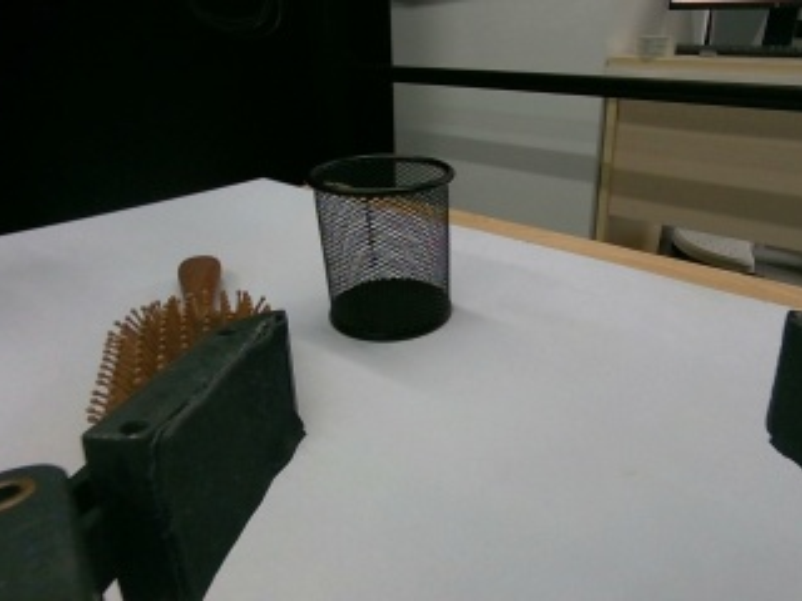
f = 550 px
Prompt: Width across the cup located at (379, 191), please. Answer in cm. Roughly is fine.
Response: Around 8 centimeters, I'd say.

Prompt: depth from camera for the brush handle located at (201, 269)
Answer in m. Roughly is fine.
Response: Close to 0.40 meters.

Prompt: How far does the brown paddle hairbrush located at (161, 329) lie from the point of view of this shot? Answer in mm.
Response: Roughly 305 millimeters.

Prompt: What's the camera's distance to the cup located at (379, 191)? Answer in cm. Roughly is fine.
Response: Estimated at 30 centimeters.

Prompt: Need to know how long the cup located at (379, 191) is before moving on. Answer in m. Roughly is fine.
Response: around 0.13 meters

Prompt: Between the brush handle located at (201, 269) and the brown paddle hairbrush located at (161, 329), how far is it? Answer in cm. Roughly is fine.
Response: Somewhere around 11 centimeters.

